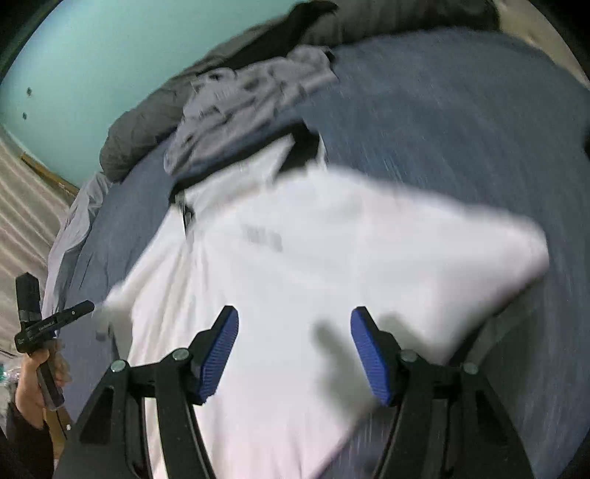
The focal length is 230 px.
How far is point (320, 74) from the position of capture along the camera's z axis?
36.7 centimetres

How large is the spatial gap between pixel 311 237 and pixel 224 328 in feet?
0.399

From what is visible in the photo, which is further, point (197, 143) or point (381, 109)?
point (197, 143)

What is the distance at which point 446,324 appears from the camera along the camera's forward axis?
0.117 metres

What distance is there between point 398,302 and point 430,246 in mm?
47

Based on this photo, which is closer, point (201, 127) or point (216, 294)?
point (216, 294)

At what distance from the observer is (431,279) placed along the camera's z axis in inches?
5.29

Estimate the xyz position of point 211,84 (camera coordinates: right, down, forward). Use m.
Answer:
(-0.229, -0.464, 0.463)

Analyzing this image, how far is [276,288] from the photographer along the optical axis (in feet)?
0.642

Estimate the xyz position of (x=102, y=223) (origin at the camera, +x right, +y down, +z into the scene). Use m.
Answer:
(-0.858, -0.129, 0.733)

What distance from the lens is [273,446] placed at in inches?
5.13

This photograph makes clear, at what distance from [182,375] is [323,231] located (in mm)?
158

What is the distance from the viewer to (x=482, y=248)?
0.116 meters

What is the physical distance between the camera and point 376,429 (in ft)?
0.382

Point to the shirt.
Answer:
[443,265]

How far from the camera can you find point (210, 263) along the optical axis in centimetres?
25.0

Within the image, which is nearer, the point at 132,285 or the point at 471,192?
the point at 471,192

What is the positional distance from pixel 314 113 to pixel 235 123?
0.197 metres
